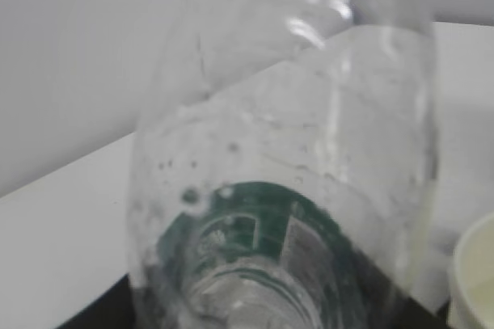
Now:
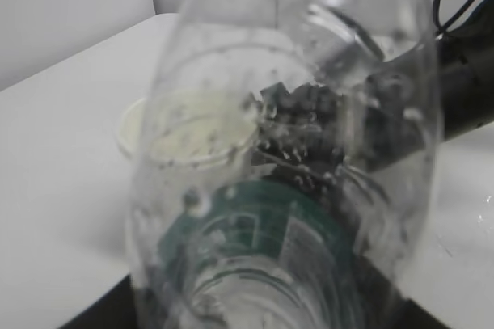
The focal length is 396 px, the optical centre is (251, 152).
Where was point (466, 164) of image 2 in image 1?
out of view
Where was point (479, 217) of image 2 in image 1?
out of view
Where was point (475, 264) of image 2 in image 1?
out of view
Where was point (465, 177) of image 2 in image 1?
out of view
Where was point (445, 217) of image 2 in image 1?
out of view
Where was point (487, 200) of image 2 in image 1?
out of view
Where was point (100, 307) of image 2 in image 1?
on the gripper
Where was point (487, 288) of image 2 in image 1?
out of view
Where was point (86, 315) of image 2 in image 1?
on the gripper
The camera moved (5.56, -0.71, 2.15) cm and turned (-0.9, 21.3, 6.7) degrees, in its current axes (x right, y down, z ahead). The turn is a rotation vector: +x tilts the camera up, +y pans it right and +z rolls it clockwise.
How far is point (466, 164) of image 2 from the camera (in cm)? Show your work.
Match in image 1: out of view, so can't triangulate
Depth by eye ≈ 31.7 cm
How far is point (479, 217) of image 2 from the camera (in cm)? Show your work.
Match in image 1: out of view, so can't triangulate
Depth by eye ≈ 26.6 cm
